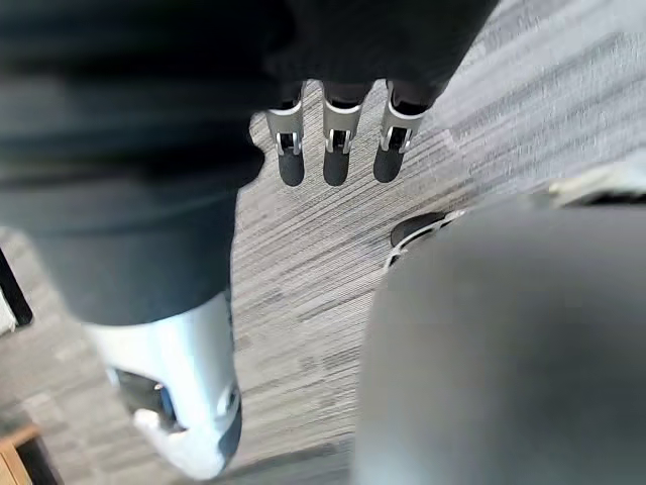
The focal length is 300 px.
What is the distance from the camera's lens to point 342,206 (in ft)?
2.051

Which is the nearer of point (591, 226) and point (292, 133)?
point (591, 226)

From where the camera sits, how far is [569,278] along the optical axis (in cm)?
9.2

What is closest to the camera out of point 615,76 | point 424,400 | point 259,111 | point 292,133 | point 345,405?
point 259,111

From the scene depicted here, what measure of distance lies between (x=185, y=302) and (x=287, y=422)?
748mm

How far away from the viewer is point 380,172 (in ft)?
0.555

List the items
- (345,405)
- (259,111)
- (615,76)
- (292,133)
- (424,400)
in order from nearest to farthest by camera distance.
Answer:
(259,111), (424,400), (292,133), (615,76), (345,405)

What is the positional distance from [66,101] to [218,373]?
84 millimetres

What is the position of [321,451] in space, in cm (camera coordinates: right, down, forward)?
(1.4, 44.9, 69.6)

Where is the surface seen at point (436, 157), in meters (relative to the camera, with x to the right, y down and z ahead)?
(0.224, -0.180, 0.563)

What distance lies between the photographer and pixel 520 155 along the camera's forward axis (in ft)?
1.698

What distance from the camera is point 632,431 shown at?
6.4 centimetres

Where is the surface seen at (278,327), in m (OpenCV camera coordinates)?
(-0.085, 0.168, 0.698)

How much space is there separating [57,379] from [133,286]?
3.873 feet

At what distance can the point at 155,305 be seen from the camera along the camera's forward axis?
2.72 inches

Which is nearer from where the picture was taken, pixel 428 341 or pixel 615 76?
pixel 428 341

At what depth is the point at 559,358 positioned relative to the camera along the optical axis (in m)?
0.080

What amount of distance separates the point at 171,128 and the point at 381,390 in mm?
99

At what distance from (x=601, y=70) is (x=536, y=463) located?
64.2 cm

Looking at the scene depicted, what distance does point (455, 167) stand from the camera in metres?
0.553

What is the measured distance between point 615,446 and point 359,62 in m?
0.101

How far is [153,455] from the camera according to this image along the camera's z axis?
2.709 ft

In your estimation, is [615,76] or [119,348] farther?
[615,76]
